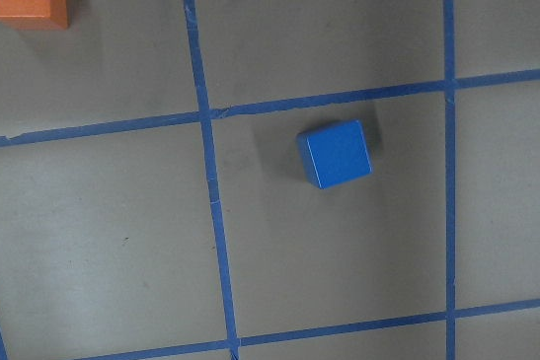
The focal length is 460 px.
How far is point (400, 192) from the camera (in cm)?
46.4
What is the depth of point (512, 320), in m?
0.502
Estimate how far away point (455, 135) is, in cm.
45.3
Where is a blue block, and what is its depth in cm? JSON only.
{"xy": [335, 155], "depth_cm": 40.2}
